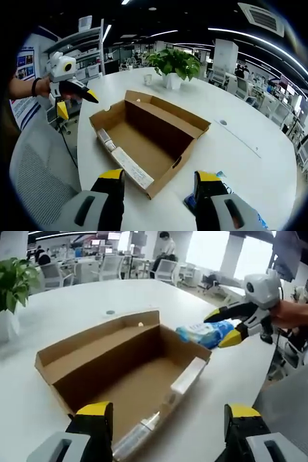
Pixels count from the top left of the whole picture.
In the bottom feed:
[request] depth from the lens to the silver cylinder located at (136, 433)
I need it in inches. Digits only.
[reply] 7.6
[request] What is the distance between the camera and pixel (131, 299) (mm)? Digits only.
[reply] 716
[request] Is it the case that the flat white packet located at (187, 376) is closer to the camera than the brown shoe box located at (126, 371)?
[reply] yes
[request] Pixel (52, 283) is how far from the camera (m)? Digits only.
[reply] 1.753
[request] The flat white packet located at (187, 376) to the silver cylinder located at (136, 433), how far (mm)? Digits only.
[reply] 144
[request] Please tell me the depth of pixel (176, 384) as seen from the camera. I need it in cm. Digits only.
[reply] 24.7
